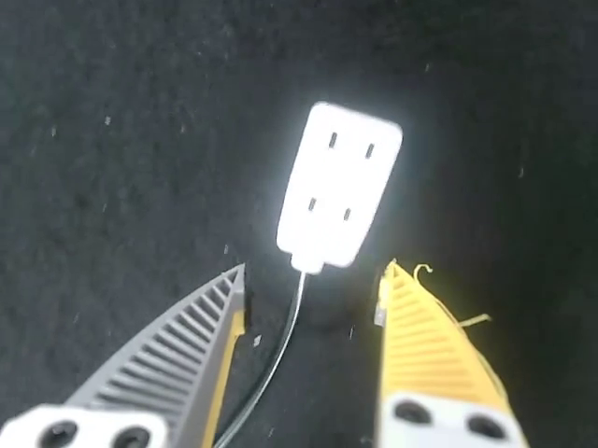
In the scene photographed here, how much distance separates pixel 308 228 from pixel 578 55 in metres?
0.113

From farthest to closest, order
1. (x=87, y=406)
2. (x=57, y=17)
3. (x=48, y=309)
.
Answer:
(x=48, y=309) → (x=57, y=17) → (x=87, y=406)

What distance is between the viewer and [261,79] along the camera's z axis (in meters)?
0.151

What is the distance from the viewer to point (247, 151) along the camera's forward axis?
0.513 feet

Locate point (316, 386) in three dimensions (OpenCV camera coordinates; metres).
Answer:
(0.012, 0.070, 0.177)

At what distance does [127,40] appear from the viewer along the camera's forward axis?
14.8 centimetres

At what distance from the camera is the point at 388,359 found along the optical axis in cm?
8.9

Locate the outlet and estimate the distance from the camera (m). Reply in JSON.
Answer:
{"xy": [338, 190], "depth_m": 0.150}

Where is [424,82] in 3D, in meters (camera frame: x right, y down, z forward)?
(0.049, -0.048, 0.152)

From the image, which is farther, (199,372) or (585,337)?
(585,337)

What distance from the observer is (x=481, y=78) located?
0.498 feet

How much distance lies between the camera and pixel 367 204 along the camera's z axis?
0.493 ft

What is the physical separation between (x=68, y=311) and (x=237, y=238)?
0.073 meters

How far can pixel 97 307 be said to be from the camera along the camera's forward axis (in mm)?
167

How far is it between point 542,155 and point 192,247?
135 mm

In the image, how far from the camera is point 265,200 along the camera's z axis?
0.160m

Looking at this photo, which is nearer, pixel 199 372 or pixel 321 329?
pixel 199 372

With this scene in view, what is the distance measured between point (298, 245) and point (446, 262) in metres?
0.059
